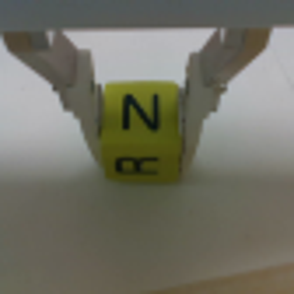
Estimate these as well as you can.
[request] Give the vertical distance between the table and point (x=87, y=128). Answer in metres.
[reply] ~0.031 metres
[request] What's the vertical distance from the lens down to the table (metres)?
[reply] ~0.165 metres
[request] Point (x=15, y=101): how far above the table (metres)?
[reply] ~0.000 metres
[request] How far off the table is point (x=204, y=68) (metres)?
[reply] ~0.058 metres
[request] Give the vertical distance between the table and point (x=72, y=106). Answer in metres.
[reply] ~0.044 metres
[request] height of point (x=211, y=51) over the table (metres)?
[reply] ~0.067 metres
